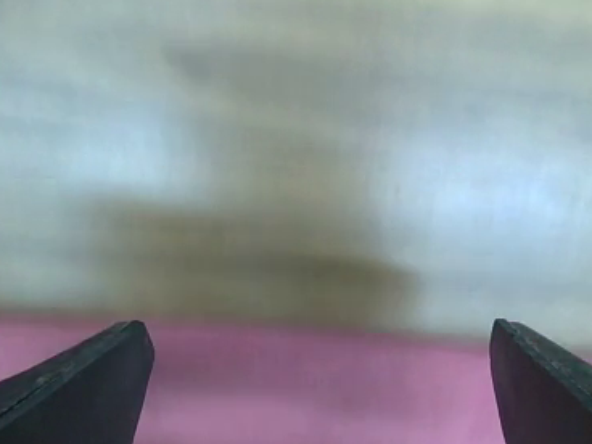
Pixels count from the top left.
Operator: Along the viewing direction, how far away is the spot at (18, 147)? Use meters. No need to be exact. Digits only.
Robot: 0.17
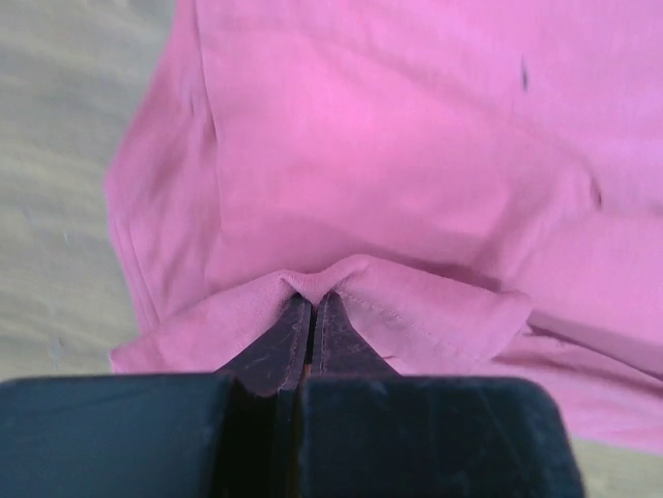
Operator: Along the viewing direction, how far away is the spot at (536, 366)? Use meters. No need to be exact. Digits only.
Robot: 0.23
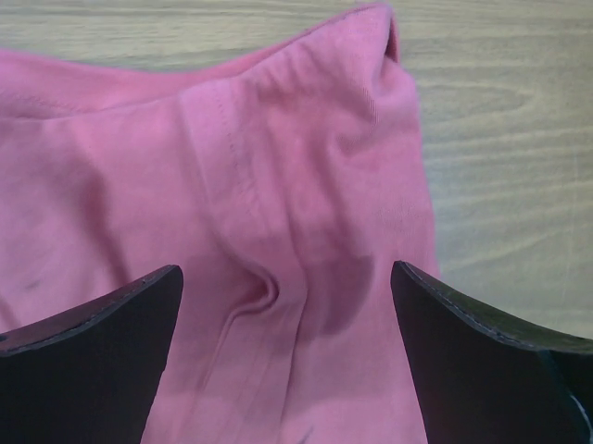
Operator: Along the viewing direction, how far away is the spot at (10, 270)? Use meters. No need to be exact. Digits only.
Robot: 0.16
